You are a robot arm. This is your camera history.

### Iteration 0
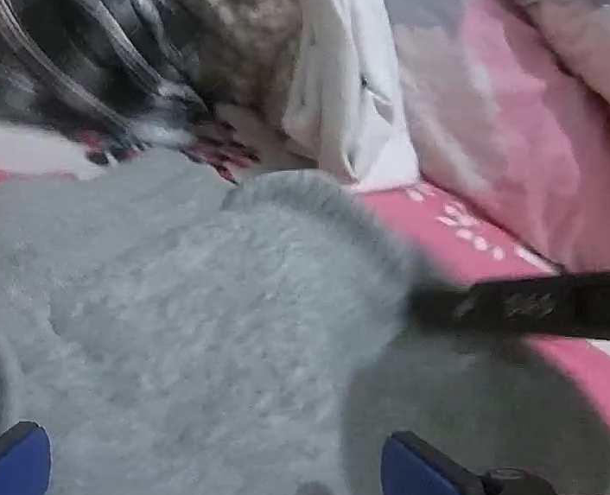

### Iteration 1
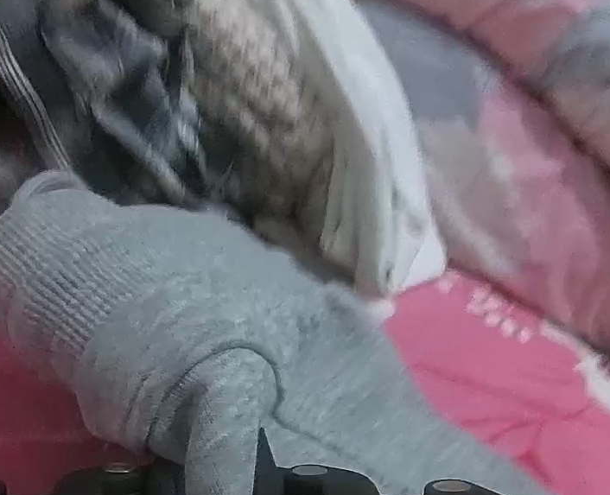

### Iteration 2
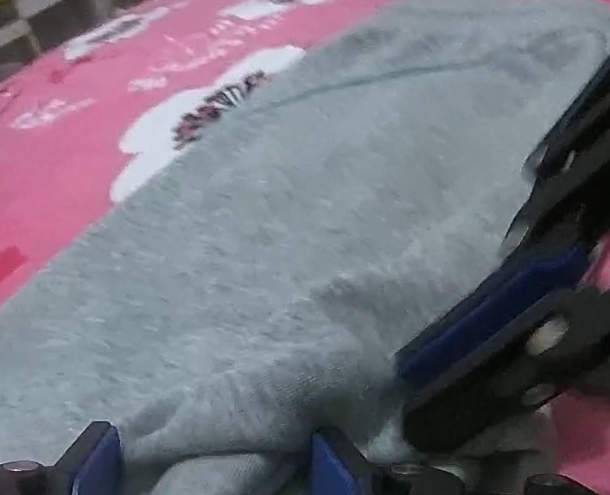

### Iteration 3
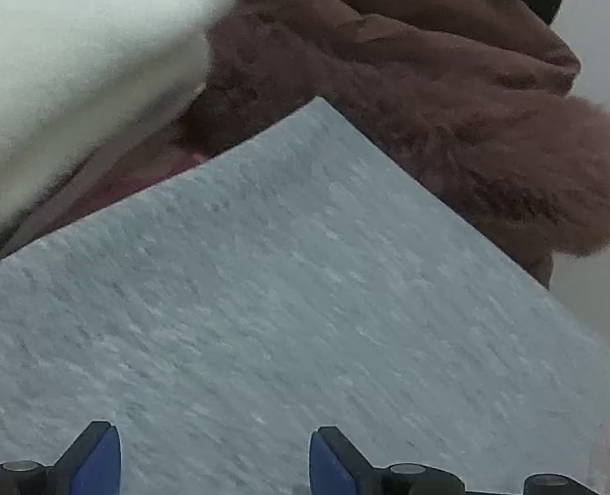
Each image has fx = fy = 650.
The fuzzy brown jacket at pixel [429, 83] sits 14.0in from the camera.
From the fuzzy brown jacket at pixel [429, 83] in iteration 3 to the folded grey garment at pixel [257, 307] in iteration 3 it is 7.7in.
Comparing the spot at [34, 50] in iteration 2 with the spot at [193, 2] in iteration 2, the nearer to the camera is the spot at [193, 2] in iteration 2.
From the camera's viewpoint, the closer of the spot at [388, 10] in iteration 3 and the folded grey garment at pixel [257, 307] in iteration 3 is the folded grey garment at pixel [257, 307] in iteration 3.
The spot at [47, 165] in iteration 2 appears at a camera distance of 22.1in.
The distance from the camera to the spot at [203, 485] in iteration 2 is 5.4in.
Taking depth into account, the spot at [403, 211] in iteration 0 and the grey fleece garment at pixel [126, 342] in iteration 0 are 11.3in apart.
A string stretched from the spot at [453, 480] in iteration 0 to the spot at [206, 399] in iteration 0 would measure 3.4in.
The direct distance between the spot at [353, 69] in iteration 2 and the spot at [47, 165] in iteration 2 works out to 12.8in.
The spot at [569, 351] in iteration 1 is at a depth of 20.2in.
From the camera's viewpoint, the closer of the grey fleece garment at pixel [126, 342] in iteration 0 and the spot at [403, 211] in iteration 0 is the grey fleece garment at pixel [126, 342] in iteration 0.
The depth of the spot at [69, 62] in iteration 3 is 8.0in.
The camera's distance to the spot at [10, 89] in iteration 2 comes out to 38.7in.
